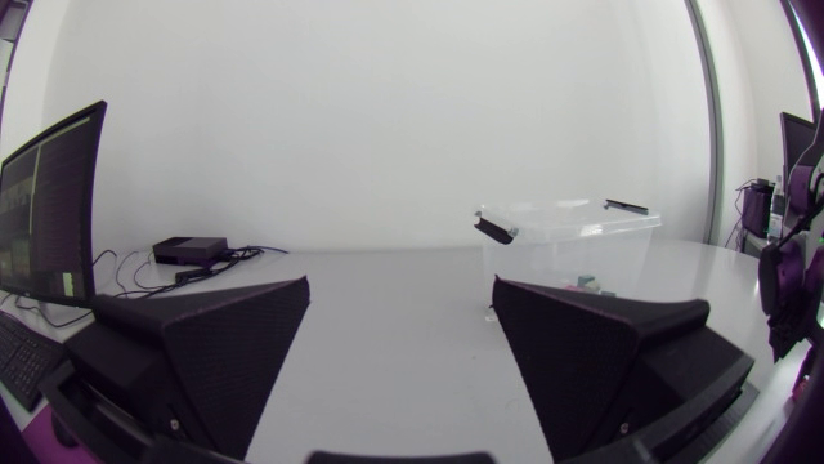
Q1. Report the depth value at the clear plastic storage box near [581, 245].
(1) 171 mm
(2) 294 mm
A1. 2

